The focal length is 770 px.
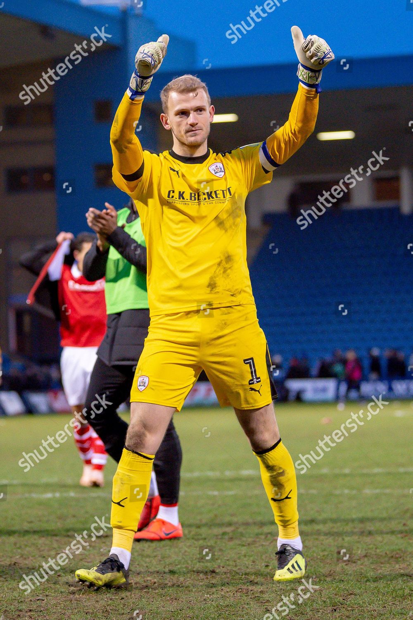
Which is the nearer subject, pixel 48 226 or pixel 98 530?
pixel 98 530

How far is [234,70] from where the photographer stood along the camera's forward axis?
21.2 meters

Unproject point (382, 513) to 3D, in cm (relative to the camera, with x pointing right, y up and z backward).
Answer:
(120, -139, -528)

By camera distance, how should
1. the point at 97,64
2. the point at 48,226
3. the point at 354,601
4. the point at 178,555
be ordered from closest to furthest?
the point at 354,601
the point at 178,555
the point at 97,64
the point at 48,226

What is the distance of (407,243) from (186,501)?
73.8 feet

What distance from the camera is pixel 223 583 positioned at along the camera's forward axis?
11.7 feet

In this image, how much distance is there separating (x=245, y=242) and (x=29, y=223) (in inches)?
1327

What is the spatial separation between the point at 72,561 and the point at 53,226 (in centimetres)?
3294

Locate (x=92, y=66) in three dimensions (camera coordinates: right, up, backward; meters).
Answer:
(-3.36, 7.16, -22.73)

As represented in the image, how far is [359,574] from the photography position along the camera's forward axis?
12.1 ft

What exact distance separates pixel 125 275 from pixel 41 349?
33.6 meters

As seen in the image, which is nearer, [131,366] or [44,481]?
[131,366]

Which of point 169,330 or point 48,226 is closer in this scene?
point 169,330

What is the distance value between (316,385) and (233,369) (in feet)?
58.7

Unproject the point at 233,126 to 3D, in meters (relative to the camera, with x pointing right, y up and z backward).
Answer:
(0.86, 5.90, -24.84)

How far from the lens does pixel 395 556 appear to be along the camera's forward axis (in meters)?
4.02

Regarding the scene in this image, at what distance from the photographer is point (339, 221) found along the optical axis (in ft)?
91.7

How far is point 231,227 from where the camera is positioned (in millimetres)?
3582

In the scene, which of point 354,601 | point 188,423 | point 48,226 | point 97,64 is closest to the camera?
point 354,601

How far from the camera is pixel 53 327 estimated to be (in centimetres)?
3731

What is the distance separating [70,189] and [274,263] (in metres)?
8.47

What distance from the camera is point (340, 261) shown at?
88.4 feet

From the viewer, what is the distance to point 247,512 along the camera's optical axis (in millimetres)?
5508
